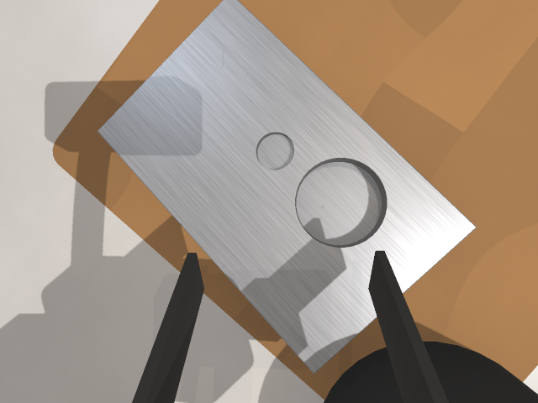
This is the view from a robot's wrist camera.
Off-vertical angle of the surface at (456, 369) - 0°
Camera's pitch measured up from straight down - 8°
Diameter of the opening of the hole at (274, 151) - 1.8 centimeters
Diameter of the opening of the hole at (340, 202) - 4.0 centimeters
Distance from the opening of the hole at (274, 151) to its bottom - 0.4 centimeters
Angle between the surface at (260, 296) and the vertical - 90°
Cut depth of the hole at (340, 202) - 1.1 centimeters
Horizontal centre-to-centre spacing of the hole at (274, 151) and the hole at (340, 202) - 3.7 centimeters
